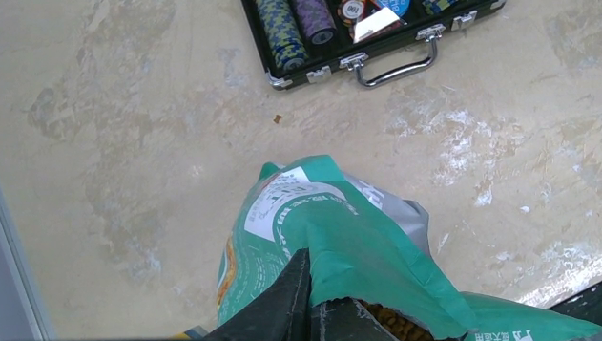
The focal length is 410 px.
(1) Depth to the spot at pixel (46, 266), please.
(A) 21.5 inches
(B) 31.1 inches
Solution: (A) 21.5 inches
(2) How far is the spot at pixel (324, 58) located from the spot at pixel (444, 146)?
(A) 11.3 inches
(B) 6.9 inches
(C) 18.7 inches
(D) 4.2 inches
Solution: (B) 6.9 inches
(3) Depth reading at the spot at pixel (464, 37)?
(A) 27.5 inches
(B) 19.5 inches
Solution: (B) 19.5 inches
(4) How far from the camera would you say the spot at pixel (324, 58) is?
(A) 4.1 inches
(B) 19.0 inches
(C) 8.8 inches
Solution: (B) 19.0 inches
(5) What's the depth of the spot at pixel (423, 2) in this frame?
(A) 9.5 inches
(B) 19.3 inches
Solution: (B) 19.3 inches
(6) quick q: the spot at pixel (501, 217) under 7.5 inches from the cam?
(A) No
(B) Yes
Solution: (A) No
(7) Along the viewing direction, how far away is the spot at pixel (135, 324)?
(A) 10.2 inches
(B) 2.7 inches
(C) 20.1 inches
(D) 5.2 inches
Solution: (C) 20.1 inches
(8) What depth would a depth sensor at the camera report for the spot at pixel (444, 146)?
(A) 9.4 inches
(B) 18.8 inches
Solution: (B) 18.8 inches
